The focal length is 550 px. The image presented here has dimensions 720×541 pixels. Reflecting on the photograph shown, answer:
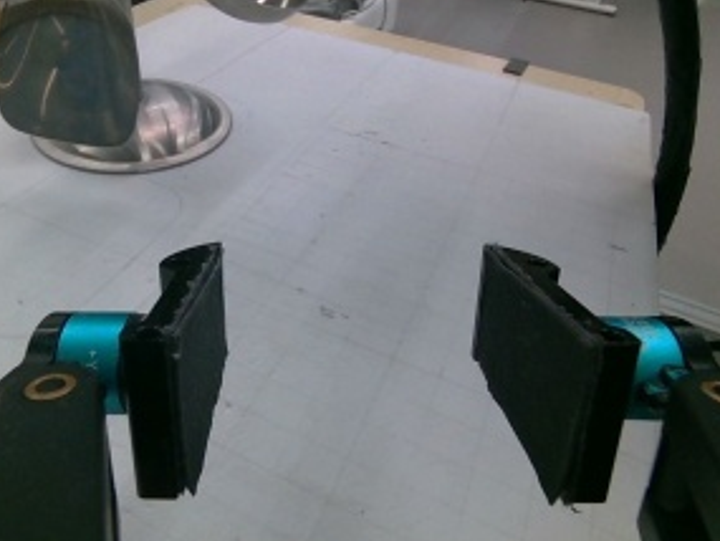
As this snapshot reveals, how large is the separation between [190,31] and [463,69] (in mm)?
284

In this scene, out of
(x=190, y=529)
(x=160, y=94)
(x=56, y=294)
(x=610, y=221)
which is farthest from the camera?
(x=160, y=94)

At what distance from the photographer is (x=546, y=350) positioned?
84 millimetres

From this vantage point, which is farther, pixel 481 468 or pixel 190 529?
pixel 481 468

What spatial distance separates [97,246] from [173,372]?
0.843 ft

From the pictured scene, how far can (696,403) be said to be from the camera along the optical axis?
6.7cm

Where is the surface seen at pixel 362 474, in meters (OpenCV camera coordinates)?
(0.000, 0.081, 0.222)

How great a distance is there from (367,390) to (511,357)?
0.164 metres

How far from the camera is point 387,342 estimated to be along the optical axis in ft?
0.904

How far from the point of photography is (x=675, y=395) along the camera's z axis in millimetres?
70

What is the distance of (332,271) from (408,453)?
11.3 cm

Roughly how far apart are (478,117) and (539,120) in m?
0.055

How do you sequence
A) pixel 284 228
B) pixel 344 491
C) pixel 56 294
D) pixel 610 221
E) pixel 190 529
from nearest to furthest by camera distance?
pixel 190 529 < pixel 344 491 < pixel 56 294 < pixel 284 228 < pixel 610 221

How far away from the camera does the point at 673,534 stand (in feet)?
0.233

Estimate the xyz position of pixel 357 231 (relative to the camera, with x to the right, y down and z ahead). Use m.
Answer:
(-0.003, -0.024, 0.338)

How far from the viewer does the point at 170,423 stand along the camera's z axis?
0.072 m

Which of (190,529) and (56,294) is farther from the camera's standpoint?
(56,294)

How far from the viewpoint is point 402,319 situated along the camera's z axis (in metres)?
0.289

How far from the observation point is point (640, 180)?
43.7cm

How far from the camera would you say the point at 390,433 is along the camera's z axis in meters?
0.238

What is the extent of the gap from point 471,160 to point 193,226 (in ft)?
0.715

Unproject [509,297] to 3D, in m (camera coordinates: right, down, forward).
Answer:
(0.025, 0.004, 0.096)

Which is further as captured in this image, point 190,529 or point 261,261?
point 261,261
